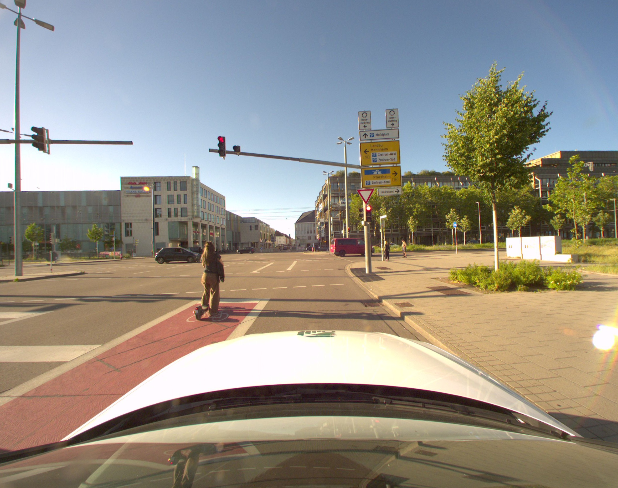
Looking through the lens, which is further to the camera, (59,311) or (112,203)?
(112,203)

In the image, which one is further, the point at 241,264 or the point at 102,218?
the point at 102,218

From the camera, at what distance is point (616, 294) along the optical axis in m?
5.10

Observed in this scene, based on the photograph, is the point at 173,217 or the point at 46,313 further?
the point at 173,217

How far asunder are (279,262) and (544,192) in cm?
9032

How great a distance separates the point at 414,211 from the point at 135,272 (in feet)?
182

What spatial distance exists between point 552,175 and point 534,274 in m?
94.3

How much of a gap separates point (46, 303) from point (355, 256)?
20.9 m

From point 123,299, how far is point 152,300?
113 centimetres

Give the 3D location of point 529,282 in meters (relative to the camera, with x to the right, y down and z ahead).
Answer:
(6.00, 1.09, 6.41)

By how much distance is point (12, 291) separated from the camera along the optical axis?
26.2 ft

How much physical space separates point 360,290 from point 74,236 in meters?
81.6

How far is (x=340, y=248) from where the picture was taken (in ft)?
79.8

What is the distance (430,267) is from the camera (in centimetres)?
1197

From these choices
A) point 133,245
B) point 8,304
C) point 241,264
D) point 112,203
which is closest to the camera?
point 8,304

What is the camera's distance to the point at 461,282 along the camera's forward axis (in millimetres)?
7475

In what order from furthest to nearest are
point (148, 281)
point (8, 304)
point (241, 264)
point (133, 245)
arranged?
point (133, 245) > point (241, 264) > point (148, 281) > point (8, 304)

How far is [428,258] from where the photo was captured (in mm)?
18039

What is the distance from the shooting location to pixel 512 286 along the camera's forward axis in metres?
6.47

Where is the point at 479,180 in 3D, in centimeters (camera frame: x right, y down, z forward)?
(538, -197, 748)

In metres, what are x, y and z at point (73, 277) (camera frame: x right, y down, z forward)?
(-12.26, 1.78, 11.82)

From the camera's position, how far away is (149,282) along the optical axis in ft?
31.6

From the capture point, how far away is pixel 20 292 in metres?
7.96
